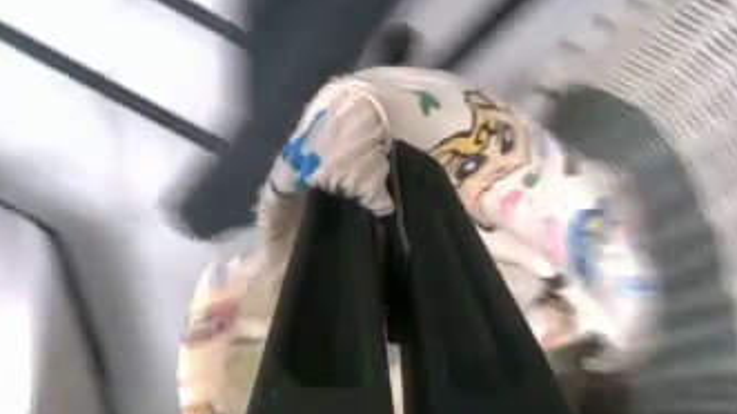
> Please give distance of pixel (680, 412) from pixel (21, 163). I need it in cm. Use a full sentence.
The 3D distance between pixel (680, 412) and pixel (21, 163) comes to 71.3 centimeters.
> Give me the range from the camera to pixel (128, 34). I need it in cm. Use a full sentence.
From where the picture was taken, pixel (128, 34) is about 83.4 centimeters away.
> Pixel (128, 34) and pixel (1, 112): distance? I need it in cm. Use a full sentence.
The segment joining pixel (128, 34) and pixel (1, 112) has a length of 17.1 centimeters.
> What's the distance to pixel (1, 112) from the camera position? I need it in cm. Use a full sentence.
In this image, the depth of pixel (1, 112) is roughly 76.4 centimeters.
